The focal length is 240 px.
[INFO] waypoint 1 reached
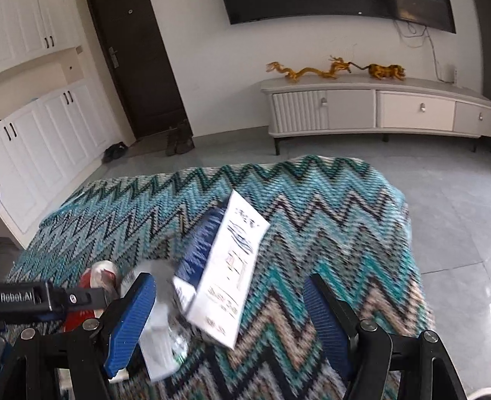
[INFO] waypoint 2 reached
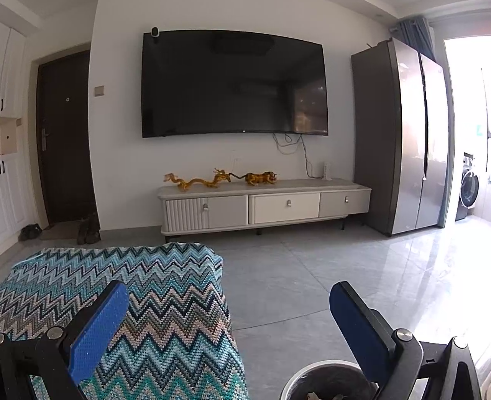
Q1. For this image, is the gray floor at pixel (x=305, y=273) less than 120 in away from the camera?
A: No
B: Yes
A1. B

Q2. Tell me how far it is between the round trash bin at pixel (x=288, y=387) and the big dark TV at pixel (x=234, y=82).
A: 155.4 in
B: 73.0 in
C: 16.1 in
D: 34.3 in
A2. B

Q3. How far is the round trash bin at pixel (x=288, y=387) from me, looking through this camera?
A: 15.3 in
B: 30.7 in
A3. A

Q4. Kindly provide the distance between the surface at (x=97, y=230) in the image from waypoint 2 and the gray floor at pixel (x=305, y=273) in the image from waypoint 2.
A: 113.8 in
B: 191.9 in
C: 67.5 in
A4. C

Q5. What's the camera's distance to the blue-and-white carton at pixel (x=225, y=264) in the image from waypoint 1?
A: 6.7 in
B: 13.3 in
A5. A

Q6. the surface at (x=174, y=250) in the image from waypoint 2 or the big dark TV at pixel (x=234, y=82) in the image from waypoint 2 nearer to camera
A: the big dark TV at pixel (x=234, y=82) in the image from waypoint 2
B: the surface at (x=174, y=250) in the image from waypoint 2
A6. B

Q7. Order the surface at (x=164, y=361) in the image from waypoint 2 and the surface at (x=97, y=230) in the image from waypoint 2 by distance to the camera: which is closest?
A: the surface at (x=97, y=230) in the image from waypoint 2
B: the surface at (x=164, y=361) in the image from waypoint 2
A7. B

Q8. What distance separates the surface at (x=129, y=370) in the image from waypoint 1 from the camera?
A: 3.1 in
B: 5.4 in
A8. B

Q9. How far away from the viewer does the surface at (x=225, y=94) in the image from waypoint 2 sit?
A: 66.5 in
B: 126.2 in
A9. A

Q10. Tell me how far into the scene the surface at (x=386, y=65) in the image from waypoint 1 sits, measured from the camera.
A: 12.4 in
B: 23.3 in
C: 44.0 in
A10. C

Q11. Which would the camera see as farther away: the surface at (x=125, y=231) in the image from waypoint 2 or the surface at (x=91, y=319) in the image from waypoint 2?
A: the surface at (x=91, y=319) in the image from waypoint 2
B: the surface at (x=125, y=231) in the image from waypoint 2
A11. B

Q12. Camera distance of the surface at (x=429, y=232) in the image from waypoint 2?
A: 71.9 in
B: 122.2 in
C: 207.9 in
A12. A

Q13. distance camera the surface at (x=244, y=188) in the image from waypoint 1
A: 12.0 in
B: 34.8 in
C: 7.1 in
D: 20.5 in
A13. A

